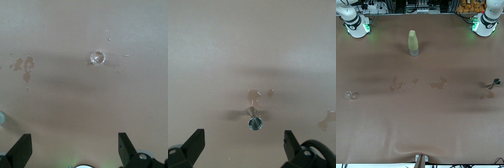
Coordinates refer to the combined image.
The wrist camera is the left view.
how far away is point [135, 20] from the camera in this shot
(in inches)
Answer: Roughly 20.2 inches from the viewpoint.
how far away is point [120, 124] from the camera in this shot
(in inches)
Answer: Roughly 24.6 inches from the viewpoint.
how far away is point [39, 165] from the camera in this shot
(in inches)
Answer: Roughly 30.5 inches from the viewpoint.
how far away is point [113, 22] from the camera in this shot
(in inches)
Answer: Roughly 20.8 inches from the viewpoint.
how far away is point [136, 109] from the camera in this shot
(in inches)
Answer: Roughly 23.5 inches from the viewpoint.
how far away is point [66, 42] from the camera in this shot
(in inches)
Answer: Roughly 22.9 inches from the viewpoint.
